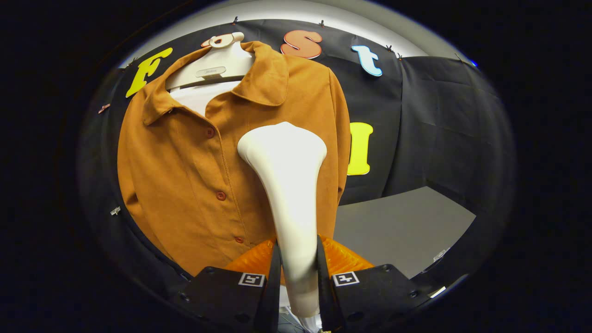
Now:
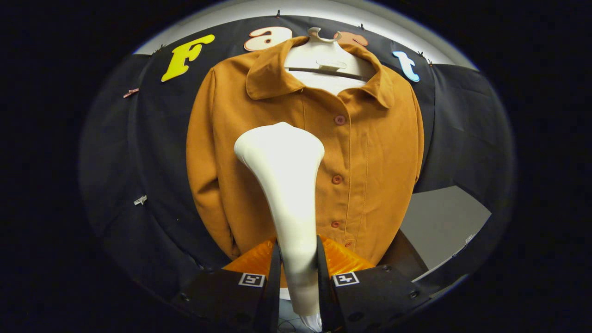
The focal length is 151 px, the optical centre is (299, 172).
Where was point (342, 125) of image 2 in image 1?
[212, 137]
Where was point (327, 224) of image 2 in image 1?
[229, 240]
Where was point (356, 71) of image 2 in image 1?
[246, 70]
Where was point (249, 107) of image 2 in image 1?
[146, 132]
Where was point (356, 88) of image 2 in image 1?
[228, 92]
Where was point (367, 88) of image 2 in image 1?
[235, 89]
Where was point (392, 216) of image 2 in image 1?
hidden
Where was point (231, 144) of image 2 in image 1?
[136, 165]
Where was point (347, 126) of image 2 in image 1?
[217, 138]
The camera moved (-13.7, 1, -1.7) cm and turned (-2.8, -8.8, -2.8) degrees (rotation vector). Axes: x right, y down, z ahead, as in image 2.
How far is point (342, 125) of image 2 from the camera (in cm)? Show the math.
Same point in image 1: (212, 137)
Lens distortion: too large to triangulate
Estimated depth ≈ 18.5 cm
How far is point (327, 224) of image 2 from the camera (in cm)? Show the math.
Same point in image 1: (229, 240)
Lens distortion: too large to triangulate
Estimated depth ≈ 24.6 cm
